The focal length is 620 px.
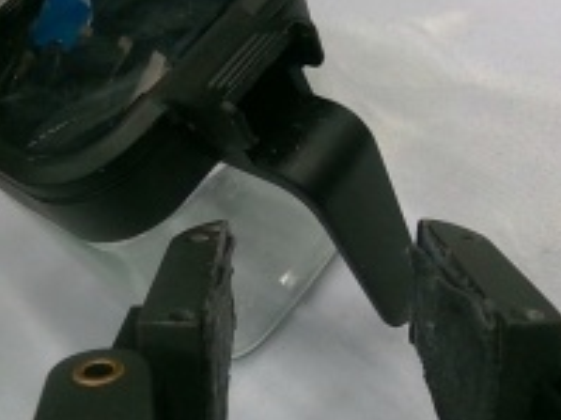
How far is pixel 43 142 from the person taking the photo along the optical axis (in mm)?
120

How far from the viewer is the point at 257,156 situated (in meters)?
0.112

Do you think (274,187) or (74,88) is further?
(274,187)

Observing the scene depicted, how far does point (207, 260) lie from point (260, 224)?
0.110 metres

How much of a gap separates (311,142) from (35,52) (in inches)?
2.74

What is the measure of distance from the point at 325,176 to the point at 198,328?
4.7cm

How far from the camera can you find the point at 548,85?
19.8 centimetres

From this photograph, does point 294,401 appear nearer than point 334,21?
Yes

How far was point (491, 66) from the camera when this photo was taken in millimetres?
210

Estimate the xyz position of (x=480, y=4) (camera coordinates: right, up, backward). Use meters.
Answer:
(0.074, 0.076, -0.230)

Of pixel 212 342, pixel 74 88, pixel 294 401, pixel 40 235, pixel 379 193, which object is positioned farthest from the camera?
pixel 40 235

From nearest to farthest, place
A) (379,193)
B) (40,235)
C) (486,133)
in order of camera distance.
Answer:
(379,193) < (486,133) < (40,235)

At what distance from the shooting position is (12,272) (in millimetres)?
219

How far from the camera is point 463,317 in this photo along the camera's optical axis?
0.266 ft

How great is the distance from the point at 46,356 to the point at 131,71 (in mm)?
111

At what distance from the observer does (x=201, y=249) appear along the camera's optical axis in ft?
0.304

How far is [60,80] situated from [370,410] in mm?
107

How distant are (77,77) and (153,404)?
0.085m

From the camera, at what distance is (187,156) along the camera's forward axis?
0.118 m

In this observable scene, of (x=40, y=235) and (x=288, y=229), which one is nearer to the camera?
(x=288, y=229)

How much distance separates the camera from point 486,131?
0.195 m

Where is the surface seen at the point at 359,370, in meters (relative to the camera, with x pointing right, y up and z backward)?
(0.021, -0.043, -0.160)

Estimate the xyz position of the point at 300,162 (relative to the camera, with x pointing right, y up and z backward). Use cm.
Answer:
(0.4, 0.8, -11.0)
